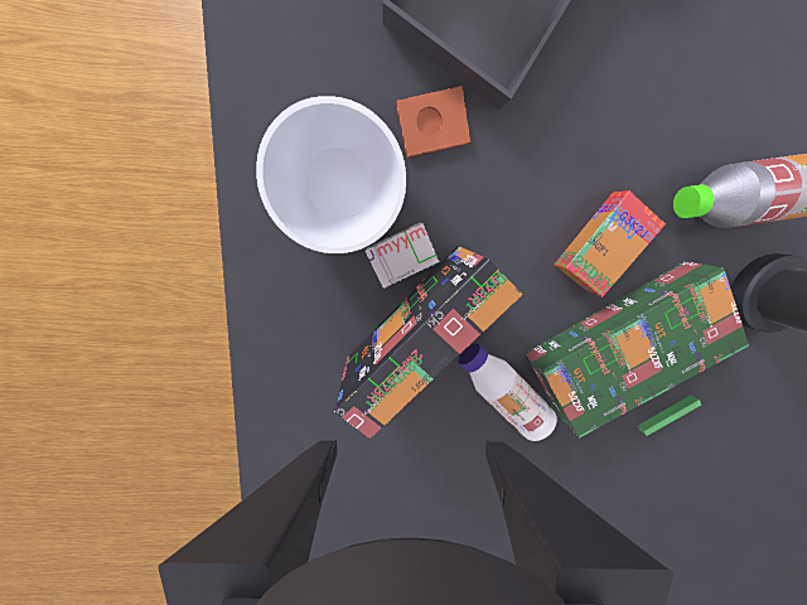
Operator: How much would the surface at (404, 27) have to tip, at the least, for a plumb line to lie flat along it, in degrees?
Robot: 1°
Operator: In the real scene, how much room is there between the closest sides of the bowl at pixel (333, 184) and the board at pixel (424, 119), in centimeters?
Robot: 2.3 centimetres
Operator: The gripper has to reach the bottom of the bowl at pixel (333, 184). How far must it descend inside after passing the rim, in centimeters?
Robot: 5.1 centimetres
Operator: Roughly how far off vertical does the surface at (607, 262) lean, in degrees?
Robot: 90°
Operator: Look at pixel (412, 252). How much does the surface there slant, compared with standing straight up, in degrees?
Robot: 90°
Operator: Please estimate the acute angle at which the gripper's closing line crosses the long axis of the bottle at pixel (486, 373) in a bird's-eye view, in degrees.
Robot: 46°
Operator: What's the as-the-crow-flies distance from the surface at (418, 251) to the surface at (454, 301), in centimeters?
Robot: 9.1 centimetres
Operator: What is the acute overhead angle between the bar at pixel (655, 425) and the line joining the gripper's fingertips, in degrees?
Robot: 33°
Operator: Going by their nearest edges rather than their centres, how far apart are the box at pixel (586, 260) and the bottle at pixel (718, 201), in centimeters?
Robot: 1.5 centimetres
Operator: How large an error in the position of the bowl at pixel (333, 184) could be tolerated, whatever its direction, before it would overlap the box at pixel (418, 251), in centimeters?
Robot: 1.2 centimetres
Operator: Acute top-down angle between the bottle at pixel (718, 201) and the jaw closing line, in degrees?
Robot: 7°
